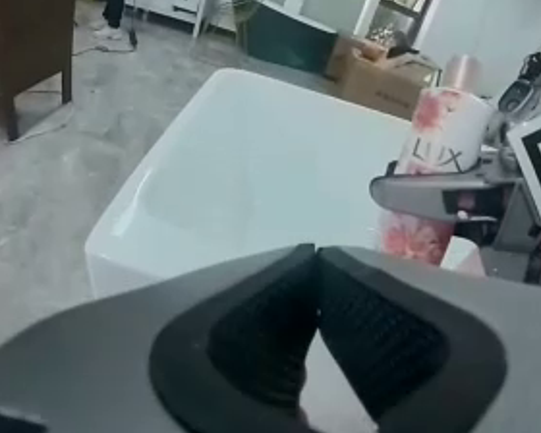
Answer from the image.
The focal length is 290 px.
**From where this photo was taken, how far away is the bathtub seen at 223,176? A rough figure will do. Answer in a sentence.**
The camera is separated from the bathtub seen at 223,176 by 0.7 meters.

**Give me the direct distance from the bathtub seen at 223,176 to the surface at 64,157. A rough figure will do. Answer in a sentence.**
The bathtub seen at 223,176 and the surface at 64,157 are 0.9 meters apart.

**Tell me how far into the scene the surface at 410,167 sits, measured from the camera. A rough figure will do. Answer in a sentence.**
Measured from the camera, the surface at 410,167 is 0.2 meters away.

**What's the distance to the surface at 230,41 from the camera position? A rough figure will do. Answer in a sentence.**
The distance between the camera and the surface at 230,41 comes out to 3.1 meters.

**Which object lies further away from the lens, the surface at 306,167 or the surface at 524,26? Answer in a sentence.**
Measured from the camera, the farther of the surface at 306,167 and the surface at 524,26 is the surface at 524,26.

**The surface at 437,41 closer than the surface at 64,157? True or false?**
false

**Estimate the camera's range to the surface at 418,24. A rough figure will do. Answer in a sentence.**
In camera coordinates, the surface at 418,24 has a depth of 3.1 meters.

